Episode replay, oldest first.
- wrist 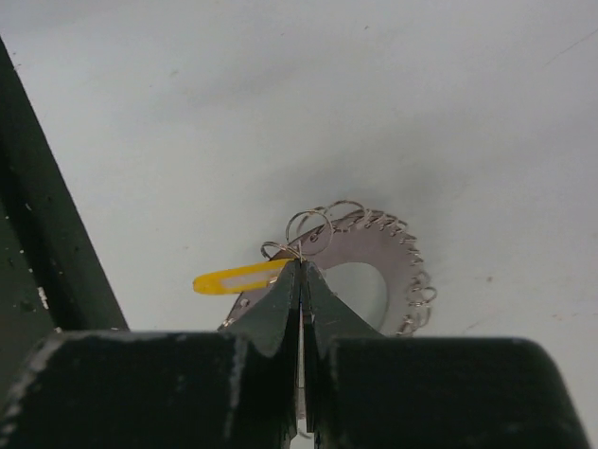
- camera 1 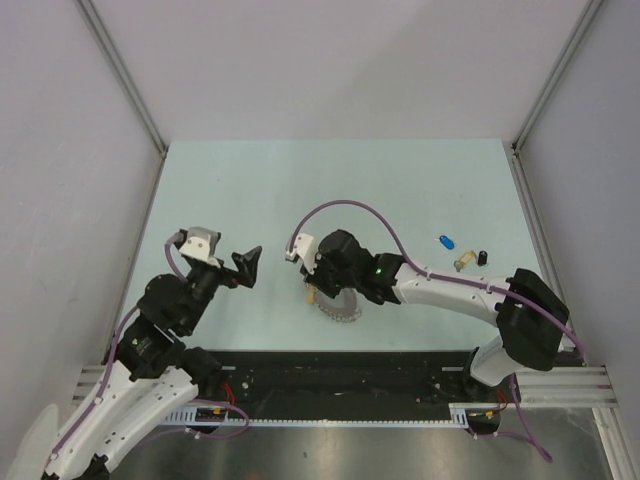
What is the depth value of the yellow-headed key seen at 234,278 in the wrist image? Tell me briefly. About 24.2 cm from the camera.
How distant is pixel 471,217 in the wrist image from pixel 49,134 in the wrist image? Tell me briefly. 30.6 cm
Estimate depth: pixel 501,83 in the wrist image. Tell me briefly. 27.2 cm from the camera.
